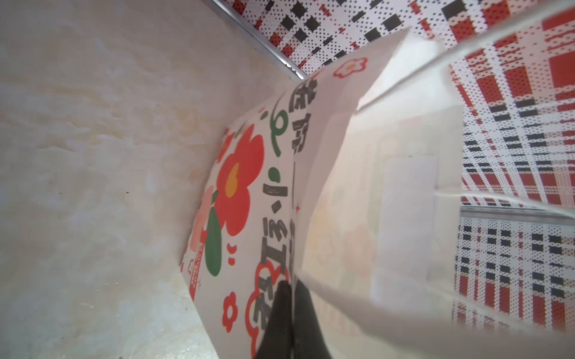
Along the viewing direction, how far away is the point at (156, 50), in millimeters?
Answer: Depth: 274 millimeters.
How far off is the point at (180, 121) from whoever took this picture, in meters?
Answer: It's 0.285 meters away.
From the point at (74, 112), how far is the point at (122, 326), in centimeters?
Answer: It comes to 24.0 centimeters.
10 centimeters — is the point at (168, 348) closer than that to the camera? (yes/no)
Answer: no
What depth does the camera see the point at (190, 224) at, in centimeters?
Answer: The depth is 28.6 centimeters.
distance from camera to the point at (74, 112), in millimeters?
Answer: I'd say 227 millimeters.
